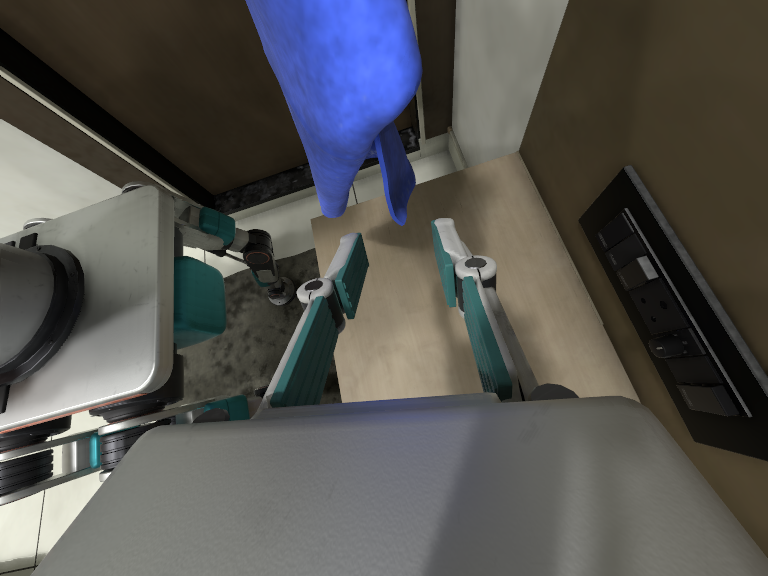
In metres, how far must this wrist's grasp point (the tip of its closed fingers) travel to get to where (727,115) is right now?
0.233

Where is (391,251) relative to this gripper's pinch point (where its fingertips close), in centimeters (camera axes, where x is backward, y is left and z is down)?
(-30.4, -0.4, -4.1)

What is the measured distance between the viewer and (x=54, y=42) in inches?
23.02

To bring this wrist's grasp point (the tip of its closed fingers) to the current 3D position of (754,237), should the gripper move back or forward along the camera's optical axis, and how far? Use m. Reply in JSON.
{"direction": "forward", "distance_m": 0.021}

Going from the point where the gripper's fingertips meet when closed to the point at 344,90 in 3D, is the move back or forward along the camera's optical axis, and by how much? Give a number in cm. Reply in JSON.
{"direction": "back", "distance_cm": 5.3}

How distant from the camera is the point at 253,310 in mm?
966

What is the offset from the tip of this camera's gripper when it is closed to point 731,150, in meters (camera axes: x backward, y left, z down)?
(-0.020, -0.220, -0.072)

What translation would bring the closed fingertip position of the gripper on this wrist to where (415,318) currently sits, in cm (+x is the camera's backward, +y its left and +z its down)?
(-26.5, -3.9, 6.4)

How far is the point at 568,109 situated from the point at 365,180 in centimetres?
77.5

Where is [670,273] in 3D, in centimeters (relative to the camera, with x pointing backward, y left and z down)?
(-25.3, -24.9, -1.3)

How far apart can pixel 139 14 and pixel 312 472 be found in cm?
90.9

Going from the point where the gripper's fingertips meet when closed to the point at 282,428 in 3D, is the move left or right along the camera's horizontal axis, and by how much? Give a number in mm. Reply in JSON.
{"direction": "left", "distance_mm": 27}

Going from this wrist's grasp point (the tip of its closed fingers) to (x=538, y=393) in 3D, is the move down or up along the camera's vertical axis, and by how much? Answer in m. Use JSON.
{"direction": "down", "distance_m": 0.038}

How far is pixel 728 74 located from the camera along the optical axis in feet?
0.595

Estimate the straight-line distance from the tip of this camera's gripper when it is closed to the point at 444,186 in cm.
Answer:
36.6

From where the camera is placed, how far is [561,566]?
1.27 inches

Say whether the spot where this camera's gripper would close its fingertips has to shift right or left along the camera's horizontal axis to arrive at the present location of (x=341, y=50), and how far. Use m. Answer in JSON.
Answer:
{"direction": "left", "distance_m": 0.024}

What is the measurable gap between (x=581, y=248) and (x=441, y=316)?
0.673 ft

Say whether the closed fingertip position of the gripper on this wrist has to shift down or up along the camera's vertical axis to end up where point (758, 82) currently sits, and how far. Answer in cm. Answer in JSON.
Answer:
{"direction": "up", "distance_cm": 10.1}

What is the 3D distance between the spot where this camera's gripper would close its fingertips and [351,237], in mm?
31
